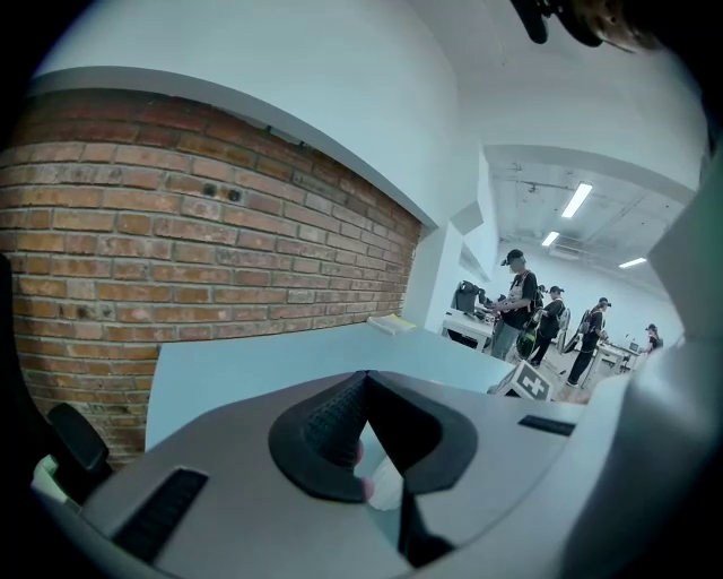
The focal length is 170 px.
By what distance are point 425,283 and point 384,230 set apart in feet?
1.534

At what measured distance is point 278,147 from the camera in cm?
41.8

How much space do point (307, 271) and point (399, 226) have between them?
0.608m

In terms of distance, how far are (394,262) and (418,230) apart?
1.089 ft

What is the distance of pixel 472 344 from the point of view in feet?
4.378

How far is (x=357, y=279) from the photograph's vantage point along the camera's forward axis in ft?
2.690

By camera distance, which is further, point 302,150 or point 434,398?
point 302,150

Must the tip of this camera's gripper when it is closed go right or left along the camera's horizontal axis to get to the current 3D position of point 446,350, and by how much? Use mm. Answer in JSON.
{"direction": "right", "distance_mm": 398}

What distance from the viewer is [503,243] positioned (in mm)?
4112

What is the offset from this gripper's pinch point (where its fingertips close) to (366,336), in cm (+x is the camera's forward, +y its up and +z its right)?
(64.1, -16.9, 0.4)

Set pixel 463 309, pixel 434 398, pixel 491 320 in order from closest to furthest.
pixel 434 398 < pixel 491 320 < pixel 463 309

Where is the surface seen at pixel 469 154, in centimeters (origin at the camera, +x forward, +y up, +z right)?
(88.0, 90.6, 71.7)

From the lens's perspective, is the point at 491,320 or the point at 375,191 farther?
the point at 491,320

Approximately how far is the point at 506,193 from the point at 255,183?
3.923m

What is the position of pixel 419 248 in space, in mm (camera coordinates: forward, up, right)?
(1133, 269, 384)

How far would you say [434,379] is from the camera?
50.6cm

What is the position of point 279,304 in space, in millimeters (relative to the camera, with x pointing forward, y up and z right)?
(570, -63, -300)

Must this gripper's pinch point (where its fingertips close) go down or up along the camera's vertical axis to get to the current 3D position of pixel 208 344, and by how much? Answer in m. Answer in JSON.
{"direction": "down", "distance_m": 0.119}

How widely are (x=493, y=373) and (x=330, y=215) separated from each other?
936 millimetres

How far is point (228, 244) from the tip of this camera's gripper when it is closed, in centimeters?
52.8

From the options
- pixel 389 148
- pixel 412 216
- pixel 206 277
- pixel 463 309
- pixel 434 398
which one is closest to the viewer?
pixel 434 398

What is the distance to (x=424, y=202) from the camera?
0.826 meters

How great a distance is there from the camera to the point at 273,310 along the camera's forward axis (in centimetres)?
55.9

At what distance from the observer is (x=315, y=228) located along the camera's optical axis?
60.0cm

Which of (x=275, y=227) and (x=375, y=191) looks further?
(x=375, y=191)

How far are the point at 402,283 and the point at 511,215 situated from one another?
13.427 ft

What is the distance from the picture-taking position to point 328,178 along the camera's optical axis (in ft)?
1.879
